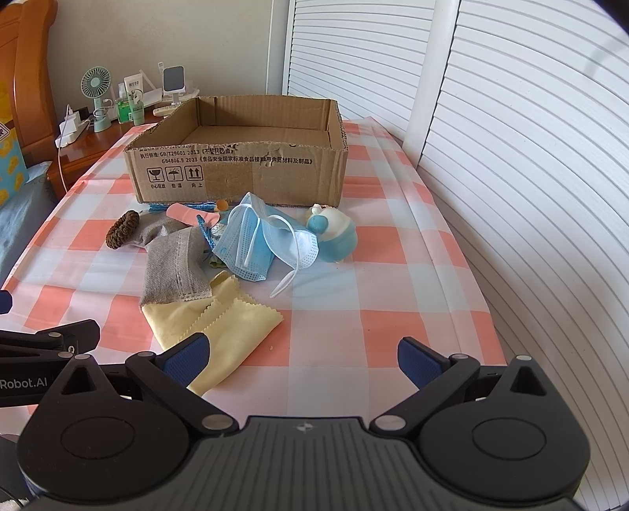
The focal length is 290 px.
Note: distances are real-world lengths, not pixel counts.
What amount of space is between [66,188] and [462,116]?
2.874 feet

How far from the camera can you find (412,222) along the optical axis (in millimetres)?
327

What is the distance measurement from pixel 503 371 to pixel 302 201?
0.918ft

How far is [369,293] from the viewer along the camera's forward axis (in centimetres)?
25.4

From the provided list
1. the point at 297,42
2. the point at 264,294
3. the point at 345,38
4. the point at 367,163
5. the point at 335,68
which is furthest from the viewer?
the point at 297,42

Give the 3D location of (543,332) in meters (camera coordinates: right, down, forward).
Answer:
(0.343, 0.090, 0.313)

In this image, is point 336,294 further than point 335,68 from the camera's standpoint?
No

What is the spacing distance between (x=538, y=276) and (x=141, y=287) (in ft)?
1.57

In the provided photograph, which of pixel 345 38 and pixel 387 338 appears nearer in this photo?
pixel 387 338

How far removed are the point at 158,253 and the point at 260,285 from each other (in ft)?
0.32

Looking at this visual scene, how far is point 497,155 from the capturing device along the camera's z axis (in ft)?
1.06

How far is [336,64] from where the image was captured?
657 mm

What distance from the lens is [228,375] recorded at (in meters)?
0.19

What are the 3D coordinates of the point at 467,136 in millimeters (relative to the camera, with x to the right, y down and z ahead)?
(245, -202, 361)

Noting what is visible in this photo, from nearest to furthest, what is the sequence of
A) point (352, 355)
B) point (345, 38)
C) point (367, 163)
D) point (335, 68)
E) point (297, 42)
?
1. point (352, 355)
2. point (367, 163)
3. point (345, 38)
4. point (335, 68)
5. point (297, 42)

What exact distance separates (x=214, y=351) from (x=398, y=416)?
16.4 cm

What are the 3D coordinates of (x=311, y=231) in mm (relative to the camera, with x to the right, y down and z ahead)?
(4, -31, 236)

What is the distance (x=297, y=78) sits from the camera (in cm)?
87.5

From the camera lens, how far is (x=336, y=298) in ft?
0.81

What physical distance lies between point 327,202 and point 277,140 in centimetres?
19.3

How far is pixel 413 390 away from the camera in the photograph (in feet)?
0.63

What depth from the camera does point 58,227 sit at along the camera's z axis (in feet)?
0.95
